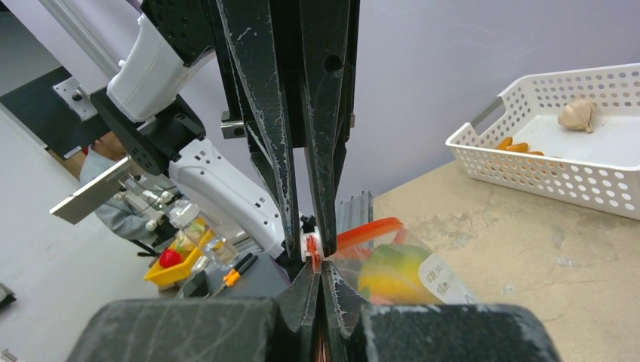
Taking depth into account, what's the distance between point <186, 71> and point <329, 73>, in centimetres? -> The distance is about 22.3 centimetres.
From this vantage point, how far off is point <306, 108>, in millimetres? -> Estimated at 141 millimetres.
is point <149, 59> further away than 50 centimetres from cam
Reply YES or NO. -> NO
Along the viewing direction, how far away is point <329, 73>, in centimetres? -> Point <329, 73> sits about 14.3 centimetres away.
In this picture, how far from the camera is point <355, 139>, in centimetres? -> I'd say 71.4 centimetres.
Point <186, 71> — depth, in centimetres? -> Roughly 31.0 centimetres from the viewpoint.
